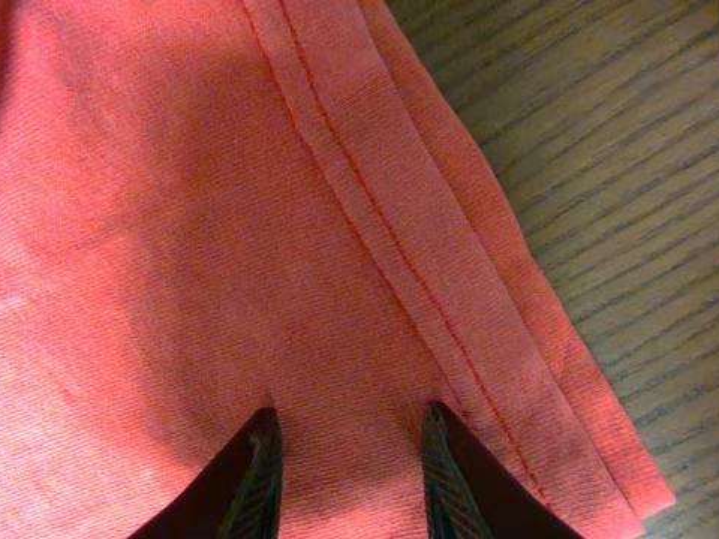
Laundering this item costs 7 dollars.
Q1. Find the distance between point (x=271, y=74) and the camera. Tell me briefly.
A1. The camera is 3.5 inches from point (x=271, y=74).

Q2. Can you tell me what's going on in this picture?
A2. Two dark gripper fingers are positioned over a piece of reddish cloth with a stitched hem, which is lying on a brown wood-grain surface.

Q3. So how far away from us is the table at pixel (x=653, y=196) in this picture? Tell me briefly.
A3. Somewhere near 3.6 inches.

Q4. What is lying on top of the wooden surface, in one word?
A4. Fabric

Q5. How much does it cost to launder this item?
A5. 7 dollars

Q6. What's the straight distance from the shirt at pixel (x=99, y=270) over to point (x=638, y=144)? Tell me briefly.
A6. The distance is about 4.1 inches.

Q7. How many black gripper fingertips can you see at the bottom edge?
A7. There are two black gripper fingertips.

